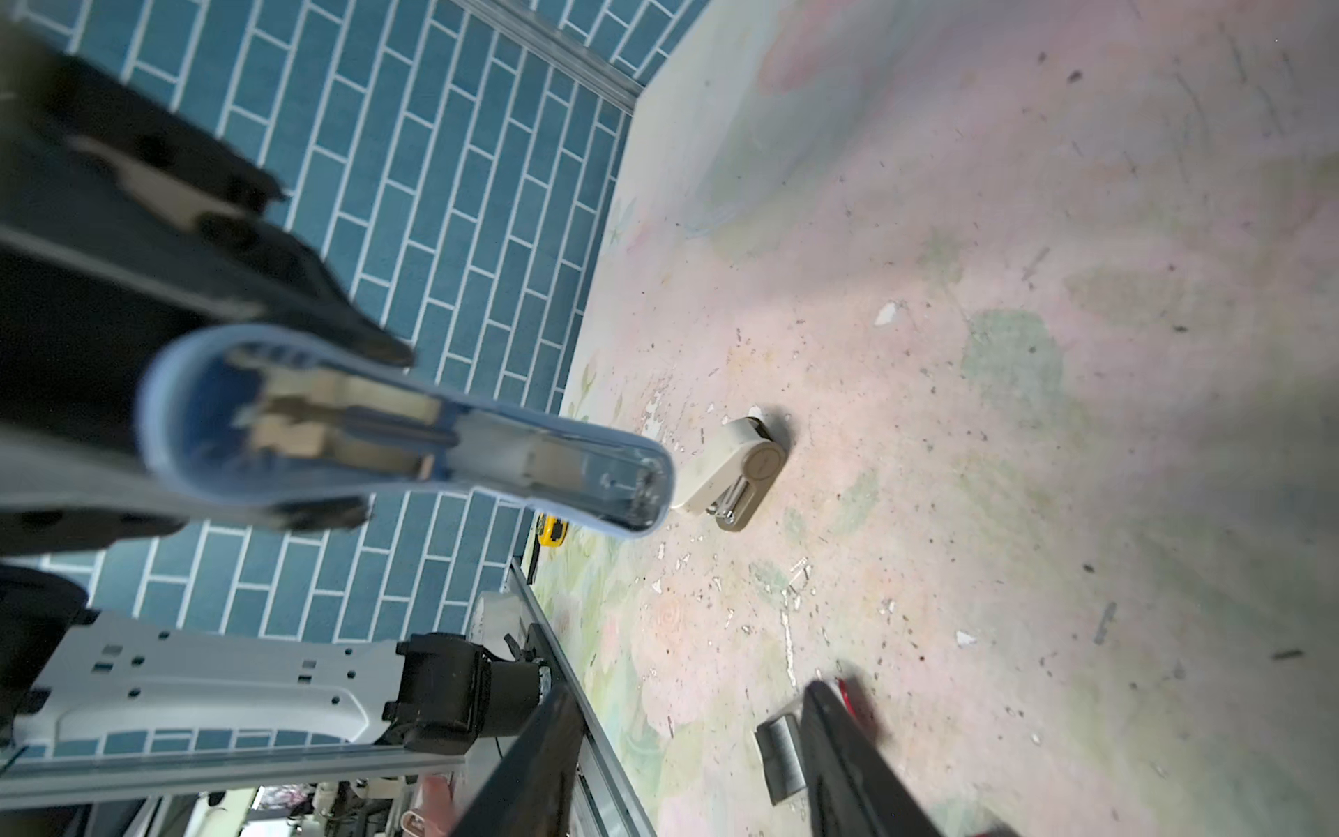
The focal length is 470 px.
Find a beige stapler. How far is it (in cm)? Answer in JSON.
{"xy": [727, 478], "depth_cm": 26.2}
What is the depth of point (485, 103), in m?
0.689
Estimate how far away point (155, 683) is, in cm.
29.2
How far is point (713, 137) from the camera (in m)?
0.454
